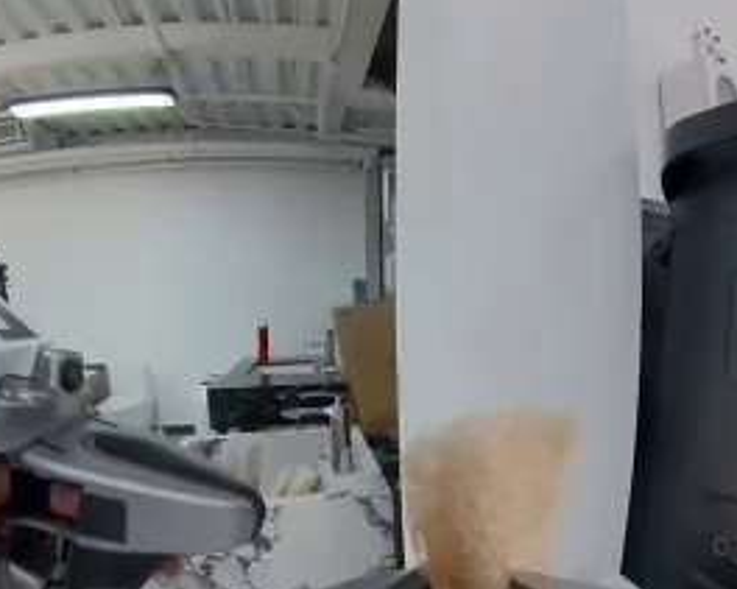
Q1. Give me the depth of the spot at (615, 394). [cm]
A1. About 40.8 cm from the camera.

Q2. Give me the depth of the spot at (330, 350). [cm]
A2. About 196.6 cm from the camera.

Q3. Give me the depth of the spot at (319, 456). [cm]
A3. About 92.8 cm from the camera.

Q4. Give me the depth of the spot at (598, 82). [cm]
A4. About 41.7 cm from the camera.

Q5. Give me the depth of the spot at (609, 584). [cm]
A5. About 34.7 cm from the camera.

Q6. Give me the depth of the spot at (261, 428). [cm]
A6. About 148.2 cm from the camera.

